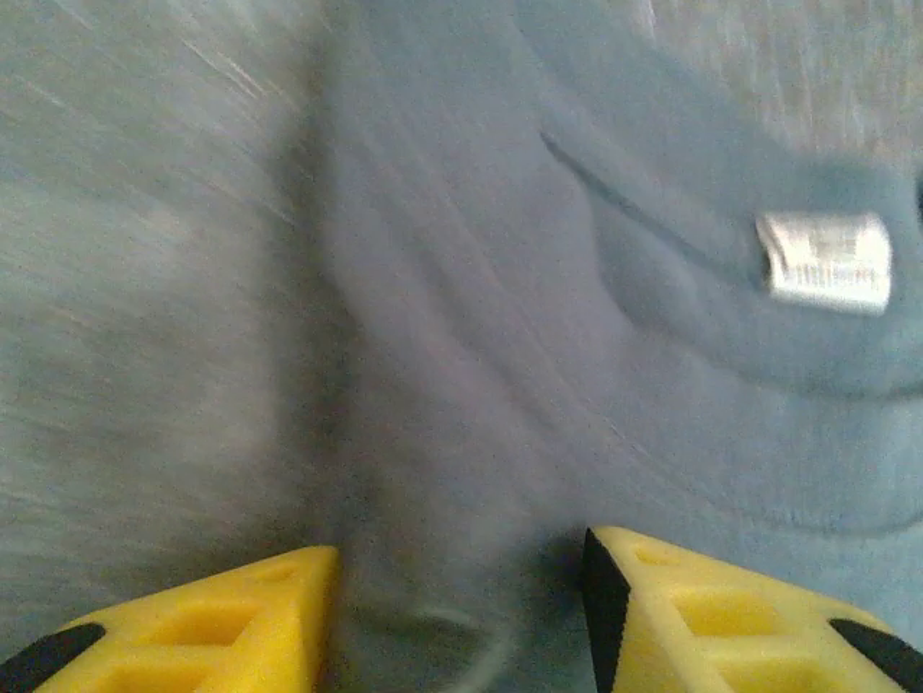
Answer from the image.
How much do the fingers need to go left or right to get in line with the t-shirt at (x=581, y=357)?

Something like 3.0 centimetres to the right.

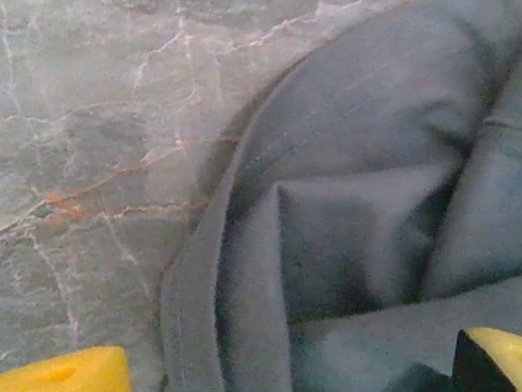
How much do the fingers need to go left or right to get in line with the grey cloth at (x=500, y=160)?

Something like 6.1 centimetres to the right.

